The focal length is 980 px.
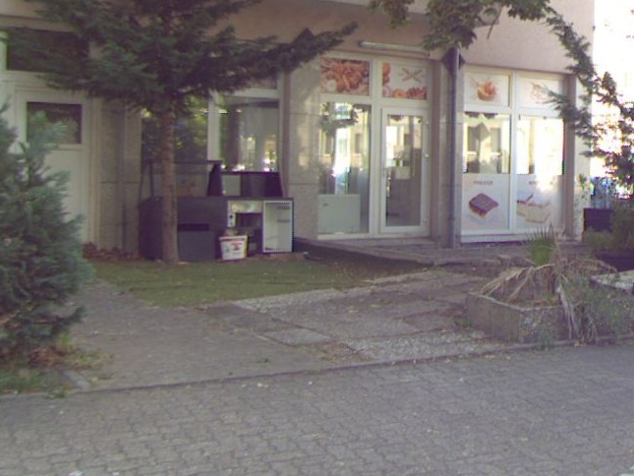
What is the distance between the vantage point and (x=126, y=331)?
819cm

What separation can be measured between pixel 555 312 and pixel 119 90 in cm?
709

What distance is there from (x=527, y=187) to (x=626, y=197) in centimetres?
981

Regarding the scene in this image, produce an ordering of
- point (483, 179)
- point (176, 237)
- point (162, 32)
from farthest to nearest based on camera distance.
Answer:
point (483, 179)
point (176, 237)
point (162, 32)

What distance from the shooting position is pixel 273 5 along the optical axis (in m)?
15.2

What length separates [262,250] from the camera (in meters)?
14.5

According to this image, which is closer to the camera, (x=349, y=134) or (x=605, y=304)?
(x=605, y=304)

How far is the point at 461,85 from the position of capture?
16.8 metres

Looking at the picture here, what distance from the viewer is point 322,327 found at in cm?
815

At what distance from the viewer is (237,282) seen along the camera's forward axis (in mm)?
11108

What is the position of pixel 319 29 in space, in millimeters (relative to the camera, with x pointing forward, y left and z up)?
(13129, -60, 2664)

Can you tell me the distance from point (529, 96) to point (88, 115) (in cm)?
783

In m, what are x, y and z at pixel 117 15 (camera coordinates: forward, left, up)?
(13.11, 2.49, 2.76)

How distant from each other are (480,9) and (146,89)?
186 inches

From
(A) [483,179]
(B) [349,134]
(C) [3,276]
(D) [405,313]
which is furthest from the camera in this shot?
(B) [349,134]

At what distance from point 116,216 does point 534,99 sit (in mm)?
7861

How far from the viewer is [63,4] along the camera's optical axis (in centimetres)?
1149

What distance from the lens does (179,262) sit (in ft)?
42.4

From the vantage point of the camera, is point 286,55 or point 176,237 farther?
point 176,237

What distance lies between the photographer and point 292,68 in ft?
41.3

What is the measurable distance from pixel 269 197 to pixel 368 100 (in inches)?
110

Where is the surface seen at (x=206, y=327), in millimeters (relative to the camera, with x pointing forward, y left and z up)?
(8268, 839, -683)

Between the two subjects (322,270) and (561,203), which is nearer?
(322,270)
